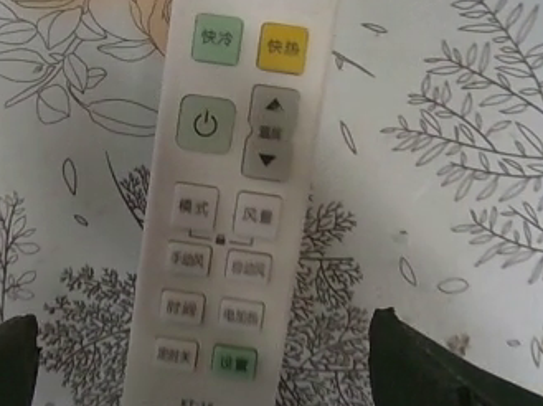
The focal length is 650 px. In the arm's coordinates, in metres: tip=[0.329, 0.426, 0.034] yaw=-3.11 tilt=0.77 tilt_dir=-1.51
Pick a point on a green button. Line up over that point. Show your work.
Green button: at (217, 33)
Where the gripper would land: (202, 331)
Offset right in the image ~ 0.003 m
Offset up in the image ~ 0.065 m
Image right, in the arm's axes = (cos(yaw), sin(yaw)) = (cos(-3.11), sin(-3.11)) = (-1.000, -0.032)
Image up, in the arm's axes = (-sin(yaw), cos(yaw)) = (0.032, -1.000)
Move = offset right * image right + offset up * image up = 0.003 * (-1.000, -0.032) + 0.065 * (0.032, -1.000) = (-0.001, -0.065) m
Target = tip + move = (0.329, 0.426) + (-0.001, -0.065) = (0.328, 0.361) m
Length of the move = sqrt((-0.001)**2 + (-0.065)**2) = 0.065 m
Lined up before the move (within 0.02 m)? 0.065 >= 0.02, so no
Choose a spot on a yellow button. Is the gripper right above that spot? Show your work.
Yellow button: at (283, 43)
Where the gripper would land: (202, 331)
Offset right in the image ~ 0.017 m
Offset up in the image ~ 0.063 m
Image right, in the arm's axes = (cos(yaw), sin(yaw)) = (cos(-3.11), sin(-3.11)) = (-1.000, -0.032)
Image up, in the arm's axes = (-sin(yaw), cos(yaw)) = (0.032, -1.000)
Move = offset right * image right + offset up * image up = 0.017 * (-1.000, -0.032) + 0.063 * (0.032, -1.000) = (-0.015, -0.064) m
Target = tip + move = (0.329, 0.426) + (-0.015, -0.064) = (0.314, 0.362) m
Length of the move = sqrt((-0.015)**2 + (-0.064)**2) = 0.066 m
Lined up (within 0.02 m)? 0.066 >= 0.02, so no
